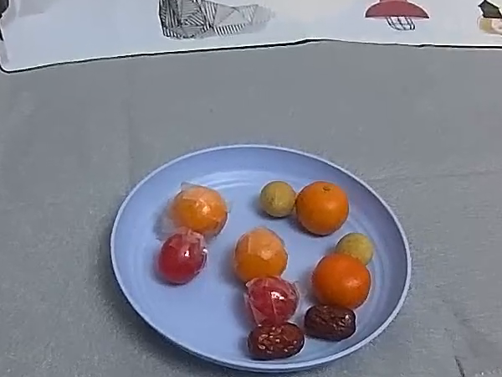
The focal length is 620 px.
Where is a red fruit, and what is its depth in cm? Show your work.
Position in the image: (182, 255)
Edges: (182, 230), (182, 283)
Apparent size = 283 − 230 = 53 px
Physical size ≈ 3.4 cm
Distance = focal length × physical size ÷ apparent size = 620 × 3.4 ÷ 53 = 39.8 cm
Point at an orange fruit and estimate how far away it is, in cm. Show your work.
Position in the image: (340, 281)
Edges: (313, 274), (370, 286)
Apparent size = √((370 − 313)² + (286 − 274)²) = 58 px
Physical size ≈ 3.8 cm
Distance = focal length × physical size ÷ apparent size = 620 × 3.8 ÷ 58 = 40.6 cm
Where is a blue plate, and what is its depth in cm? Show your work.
Position in the image: (202, 315)
Edges: (111, 258), (410, 258)
Apparent size = 410 − 111 = 299 px
Physical size ≈ 20.2 cm
Distance = focal length × physical size ÷ apparent size = 620 × 20.2 ÷ 299 = 41.9 cm
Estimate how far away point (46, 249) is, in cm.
44.6
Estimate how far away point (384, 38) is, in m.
0.626
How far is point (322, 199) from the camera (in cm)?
42.8
